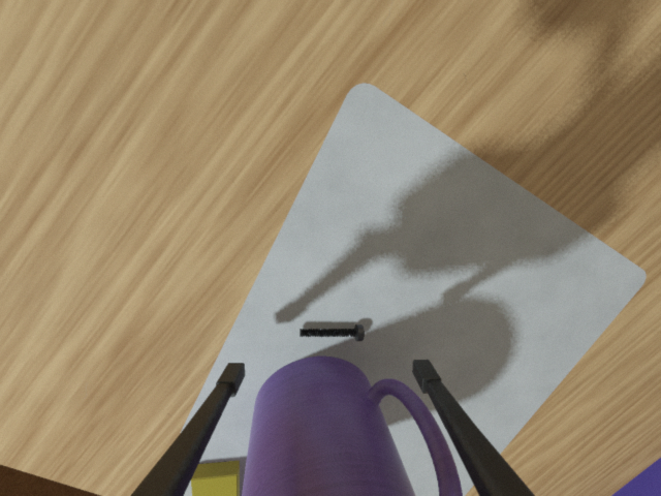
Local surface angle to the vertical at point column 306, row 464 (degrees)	1°
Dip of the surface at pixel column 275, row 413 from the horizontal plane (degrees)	89°
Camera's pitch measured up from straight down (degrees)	21°
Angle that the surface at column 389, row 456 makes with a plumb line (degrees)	2°
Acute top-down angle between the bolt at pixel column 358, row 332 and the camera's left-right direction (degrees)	6°
